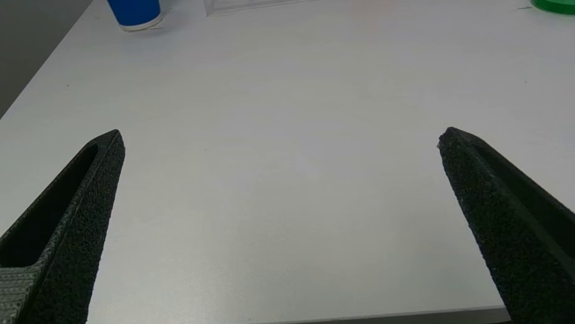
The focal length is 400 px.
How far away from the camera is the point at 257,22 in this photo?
0.497 metres

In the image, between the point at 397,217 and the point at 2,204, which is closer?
the point at 397,217

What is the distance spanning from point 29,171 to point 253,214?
0.208 meters

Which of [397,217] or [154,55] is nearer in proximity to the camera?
[397,217]

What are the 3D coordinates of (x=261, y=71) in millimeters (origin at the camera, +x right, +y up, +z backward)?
(-27, 94, -413)

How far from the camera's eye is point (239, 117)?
14.15 inches

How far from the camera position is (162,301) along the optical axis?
0.237 meters

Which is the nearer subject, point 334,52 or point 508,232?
point 508,232

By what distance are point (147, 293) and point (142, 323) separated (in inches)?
0.74

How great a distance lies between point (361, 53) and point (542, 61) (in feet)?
0.529

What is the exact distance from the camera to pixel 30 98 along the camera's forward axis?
1.364ft

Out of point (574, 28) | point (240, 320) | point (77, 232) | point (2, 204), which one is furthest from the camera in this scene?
point (574, 28)

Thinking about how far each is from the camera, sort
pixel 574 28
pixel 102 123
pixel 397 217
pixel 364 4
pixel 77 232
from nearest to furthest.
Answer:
pixel 77 232
pixel 397 217
pixel 102 123
pixel 574 28
pixel 364 4

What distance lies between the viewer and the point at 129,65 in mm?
450

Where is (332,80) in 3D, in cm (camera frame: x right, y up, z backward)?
(4.3, 7.9, -38.9)

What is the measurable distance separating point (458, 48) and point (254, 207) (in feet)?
0.892

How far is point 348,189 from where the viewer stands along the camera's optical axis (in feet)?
0.944

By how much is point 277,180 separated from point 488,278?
0.146m

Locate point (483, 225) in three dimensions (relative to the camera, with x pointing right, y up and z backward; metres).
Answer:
(0.048, -0.016, -0.102)

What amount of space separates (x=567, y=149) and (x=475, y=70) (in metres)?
0.114

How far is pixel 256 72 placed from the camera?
0.412 metres

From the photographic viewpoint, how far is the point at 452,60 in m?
0.394

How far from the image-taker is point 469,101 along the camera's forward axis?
0.347m
